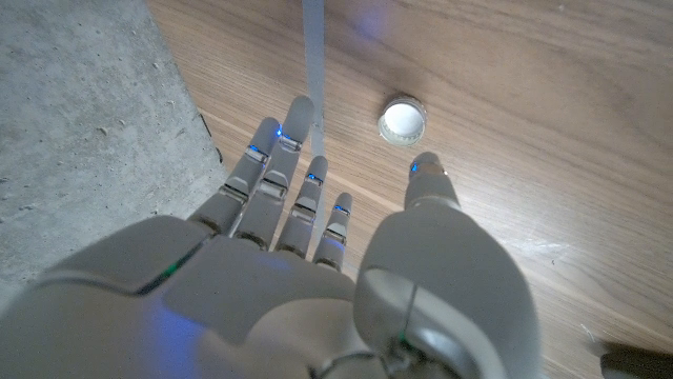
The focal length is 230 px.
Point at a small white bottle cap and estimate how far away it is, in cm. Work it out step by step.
Pixel: (403, 120)
Edge pixels: (392, 143), (414, 99)
Apparent size = √((414 - 392)² + (143 - 99)²) = 49 px
Actual size ≈ 4.0 cm
Distance = focal length × actual size / apparent size = 230 × 4.0 / 49 = 18.8 cm
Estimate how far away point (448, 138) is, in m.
0.195
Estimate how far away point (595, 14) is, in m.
0.114
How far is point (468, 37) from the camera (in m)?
0.144
